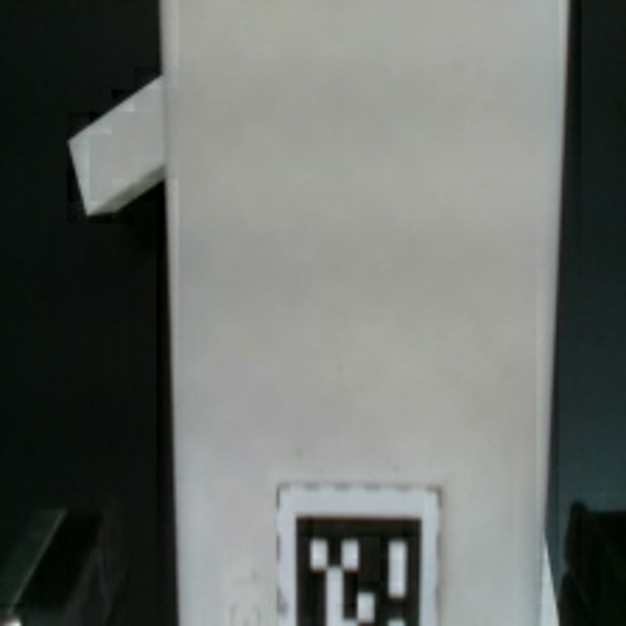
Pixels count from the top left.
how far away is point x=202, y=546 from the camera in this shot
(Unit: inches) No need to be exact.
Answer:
It's about 3 in away.
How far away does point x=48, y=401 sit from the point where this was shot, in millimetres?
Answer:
Roughly 238 mm from the viewpoint.
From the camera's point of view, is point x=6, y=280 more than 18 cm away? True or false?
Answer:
true
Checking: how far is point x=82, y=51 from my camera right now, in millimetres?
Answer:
It's roughly 221 mm from the lens.
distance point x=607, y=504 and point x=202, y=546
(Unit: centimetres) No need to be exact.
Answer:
~25 cm
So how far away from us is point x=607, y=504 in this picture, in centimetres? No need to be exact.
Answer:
It's roughly 24 cm from the lens.
